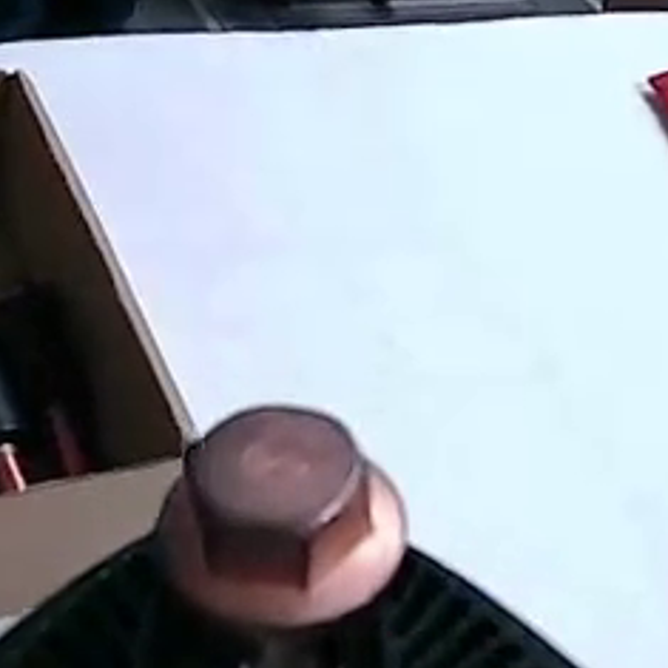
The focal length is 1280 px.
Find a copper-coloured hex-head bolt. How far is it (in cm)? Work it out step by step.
Location: (279, 527)
Edges: (204, 435), (346, 613)
Apparent size = sqrt((346 - 204)^2 + (613 - 435)^2) = 228 px
Physical size ≈ 2.1 cm
Distance from the camera = focal length * physical size / apparent size = 1280 * 2.1 / 228 = 11.8 cm
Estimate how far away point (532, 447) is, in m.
0.397
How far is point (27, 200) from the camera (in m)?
0.398
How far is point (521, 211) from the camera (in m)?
0.487
